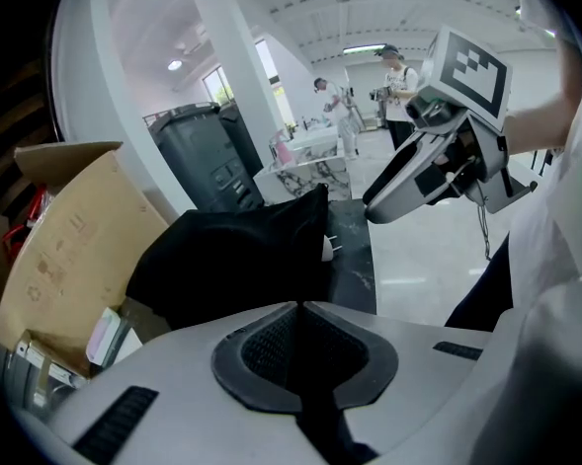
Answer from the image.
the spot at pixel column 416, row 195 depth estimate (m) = 0.103
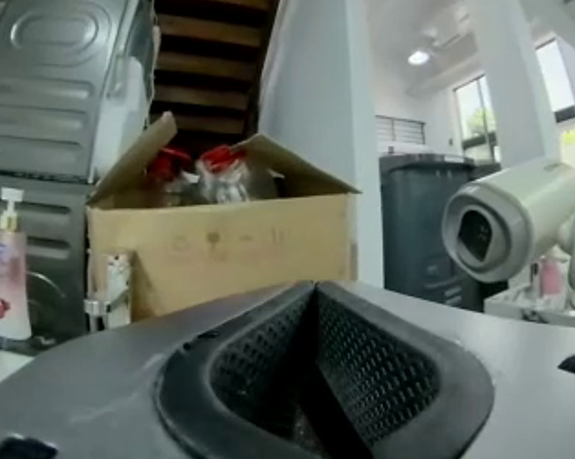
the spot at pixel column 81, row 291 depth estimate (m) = 0.717
